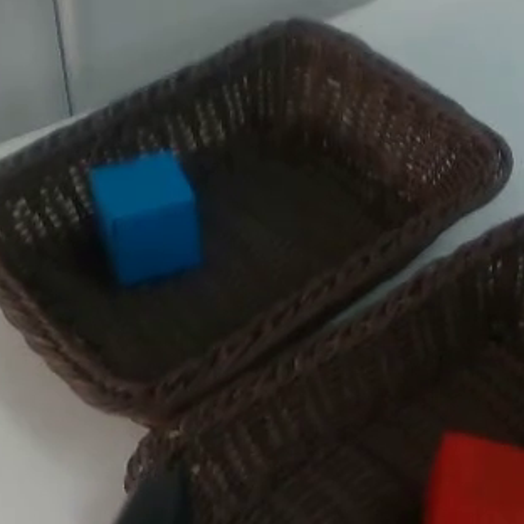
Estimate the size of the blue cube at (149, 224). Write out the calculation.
Actual size ≈ 6.9 cm
Opposite edges: (133, 159), (163, 276)
Size in pixels = √((163 - 133)² + (276 - 159)²) = 121 px
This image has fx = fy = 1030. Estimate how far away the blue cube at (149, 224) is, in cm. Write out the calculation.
Distance = focal length · actual size / size in pixels = 1030 · 6.9 / 121 = 58.7 cm
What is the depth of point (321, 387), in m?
0.513
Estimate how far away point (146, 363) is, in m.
0.558
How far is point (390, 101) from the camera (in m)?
0.640
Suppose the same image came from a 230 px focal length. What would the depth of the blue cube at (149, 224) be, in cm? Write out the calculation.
Distance = focal length · actual size / size in pixels = 230 · 6.9 / 121 = 13.1 cm
